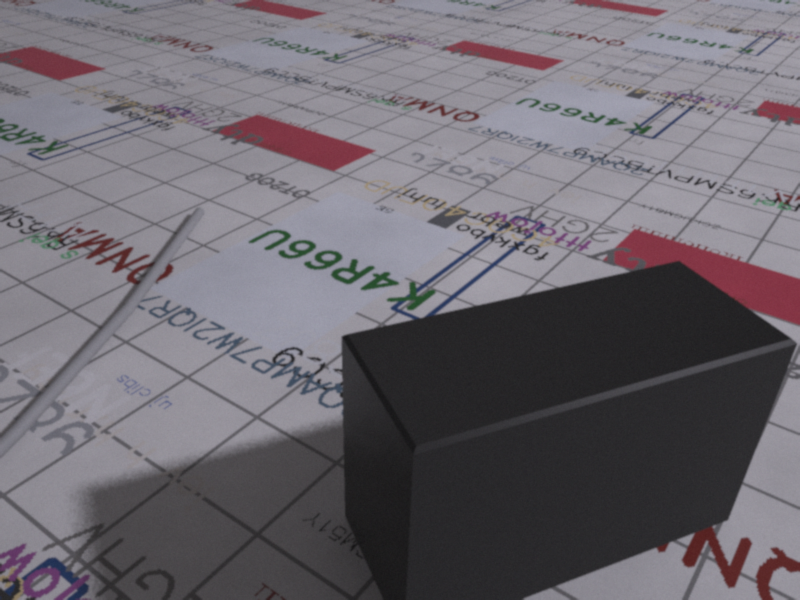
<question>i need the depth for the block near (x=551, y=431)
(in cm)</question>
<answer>15.4 cm</answer>
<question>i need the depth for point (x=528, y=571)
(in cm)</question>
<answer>17.9 cm</answer>
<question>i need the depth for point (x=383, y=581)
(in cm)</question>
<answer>18.0 cm</answer>
